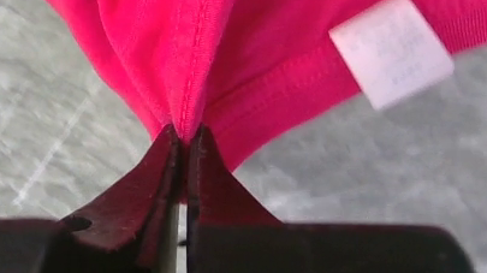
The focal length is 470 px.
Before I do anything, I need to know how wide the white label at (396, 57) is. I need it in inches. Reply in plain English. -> The white label at (396, 57) is roughly 1.0 inches across.
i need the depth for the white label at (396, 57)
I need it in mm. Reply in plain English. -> The distance between the lens and the white label at (396, 57) is 146 millimetres.
